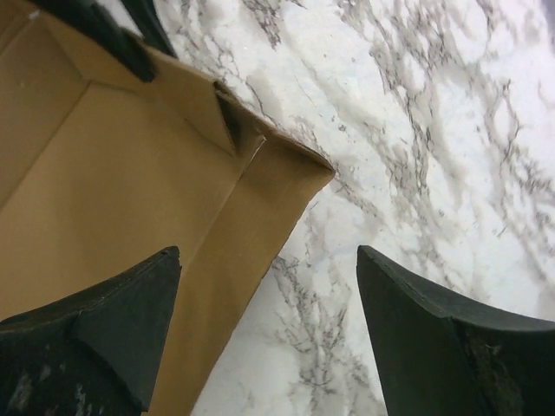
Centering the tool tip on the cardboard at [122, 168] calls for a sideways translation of 12 cm to the left.
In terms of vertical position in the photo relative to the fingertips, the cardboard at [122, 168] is further up.
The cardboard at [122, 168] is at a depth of 26 cm.
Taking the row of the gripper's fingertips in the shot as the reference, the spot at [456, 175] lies above it.
